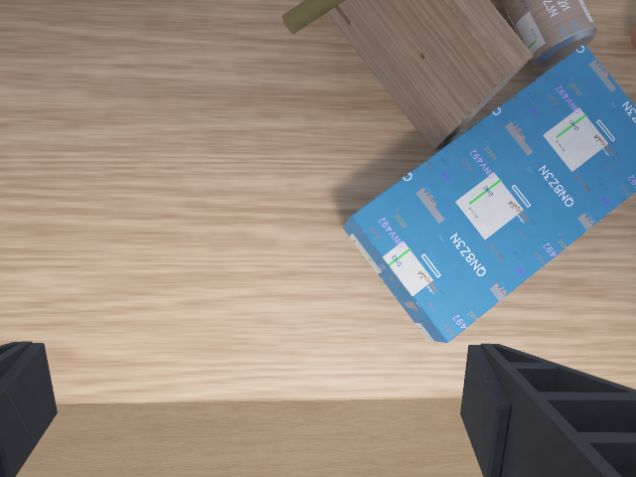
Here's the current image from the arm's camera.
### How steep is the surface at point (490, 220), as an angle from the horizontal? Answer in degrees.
Roughly 0 degrees.

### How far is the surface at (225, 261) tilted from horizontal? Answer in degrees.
Roughly 0 degrees.

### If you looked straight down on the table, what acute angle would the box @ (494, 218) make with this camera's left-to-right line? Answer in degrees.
Roughly 37 degrees.

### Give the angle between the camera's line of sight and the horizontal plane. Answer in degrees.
Roughly 81 degrees.

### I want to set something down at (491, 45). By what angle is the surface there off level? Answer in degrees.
Roughly 0 degrees.

